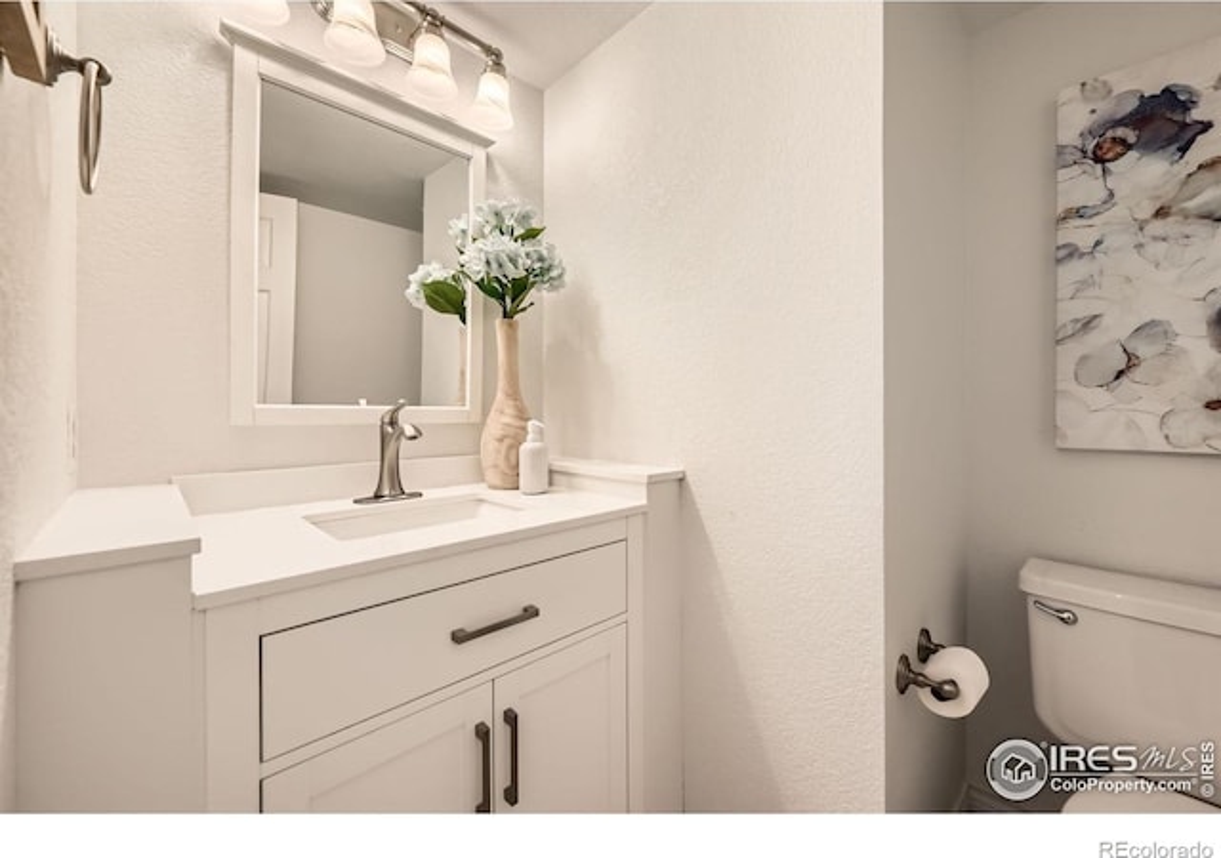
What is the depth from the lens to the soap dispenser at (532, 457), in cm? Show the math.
Edge pixels: (534, 419), (533, 495)
Real size parallel to the image plane: about 18.4 cm
Apparent size = sqrt((534 - 533)^2 + (495 - 419)^2) = 76 px
Focal length: about 500 px
Depth = focal length * real size / apparent size = 500 * 18.4 / 76 = 121.1 cm
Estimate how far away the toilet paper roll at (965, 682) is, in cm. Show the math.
Edge pixels: (953, 645), (953, 719)
Real size parallel to the image plane: about 13.8 cm
Apparent size = 719 - 645 = 74 px
Depth = focal length * real size / apparent size = 500 * 13.8 / 74 = 93.2 cm
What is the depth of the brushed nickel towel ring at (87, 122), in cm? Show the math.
Edge pixels: (49, 31), (93, 193)
Real size parallel to the image plane: about 19.6 cm
Apparent size = sqrt((93 - 49)^2 + (193 - 31)^2) = 168 px
Depth = focal length * real size / apparent size = 500 * 19.6 / 168 = 58.3 cm
